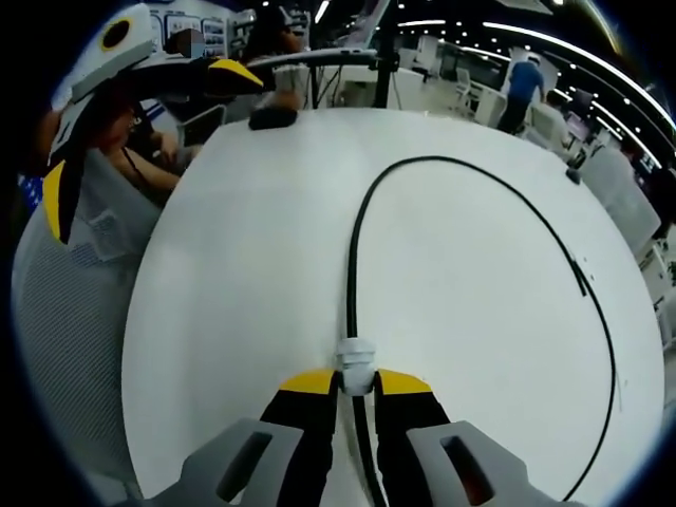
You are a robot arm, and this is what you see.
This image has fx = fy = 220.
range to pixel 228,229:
20.1 cm.
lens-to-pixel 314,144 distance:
30.8 cm.
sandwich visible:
No.
